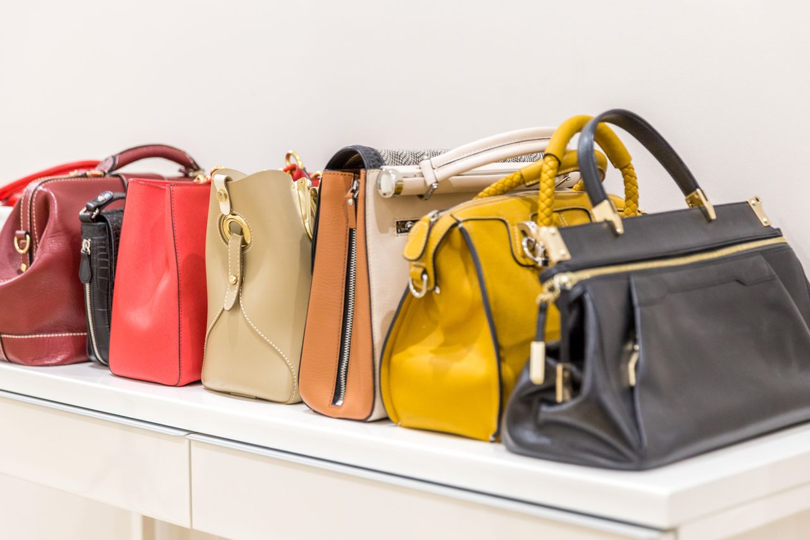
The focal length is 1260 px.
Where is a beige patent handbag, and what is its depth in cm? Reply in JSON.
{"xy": [257, 283], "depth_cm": 135.6}
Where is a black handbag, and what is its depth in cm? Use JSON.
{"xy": [100, 268], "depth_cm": 151.5}
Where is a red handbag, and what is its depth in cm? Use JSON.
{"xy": [161, 283], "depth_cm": 144.4}
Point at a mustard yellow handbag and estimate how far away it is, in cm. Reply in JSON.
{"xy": [485, 293], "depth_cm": 116.8}
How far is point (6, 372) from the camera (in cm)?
154.5
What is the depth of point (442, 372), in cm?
118.6
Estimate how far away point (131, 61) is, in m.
2.00
